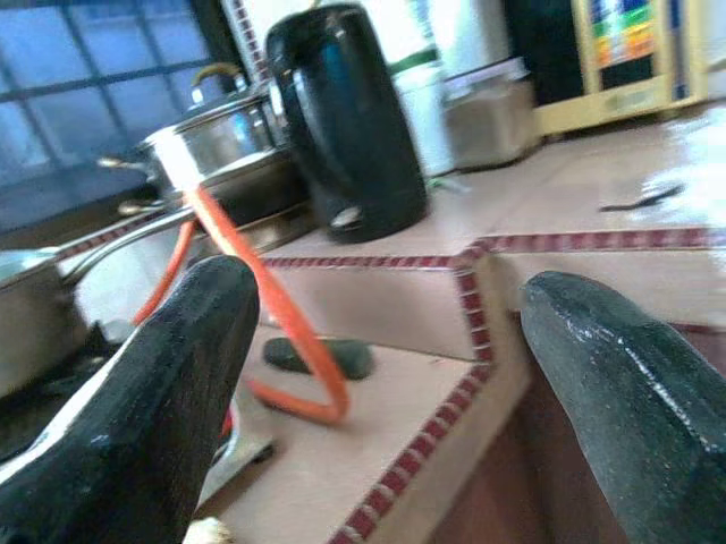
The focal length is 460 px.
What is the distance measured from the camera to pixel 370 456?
0.353 meters

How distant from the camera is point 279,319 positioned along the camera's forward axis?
0.299 meters

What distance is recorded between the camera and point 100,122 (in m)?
0.878

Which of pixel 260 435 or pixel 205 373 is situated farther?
pixel 260 435

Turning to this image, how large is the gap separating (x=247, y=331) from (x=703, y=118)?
70.9 centimetres

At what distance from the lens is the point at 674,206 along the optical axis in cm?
33.7

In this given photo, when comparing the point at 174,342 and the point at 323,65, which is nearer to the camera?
the point at 174,342

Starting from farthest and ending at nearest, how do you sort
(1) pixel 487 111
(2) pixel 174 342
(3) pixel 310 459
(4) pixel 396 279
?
(1) pixel 487 111 > (4) pixel 396 279 > (3) pixel 310 459 > (2) pixel 174 342

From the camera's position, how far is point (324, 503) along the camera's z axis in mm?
321

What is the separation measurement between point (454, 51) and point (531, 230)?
0.375m

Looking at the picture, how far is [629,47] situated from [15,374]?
77.9 cm

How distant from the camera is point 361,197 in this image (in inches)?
20.28

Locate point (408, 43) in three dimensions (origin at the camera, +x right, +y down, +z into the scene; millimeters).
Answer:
(66, -353, 706)

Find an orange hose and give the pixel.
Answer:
(300, 328)

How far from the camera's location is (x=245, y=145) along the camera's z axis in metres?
0.585

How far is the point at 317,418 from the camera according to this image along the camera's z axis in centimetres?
40.4

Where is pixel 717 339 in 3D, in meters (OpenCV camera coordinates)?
(0.246, 0.049, 0.315)

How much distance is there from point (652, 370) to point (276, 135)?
58.3cm
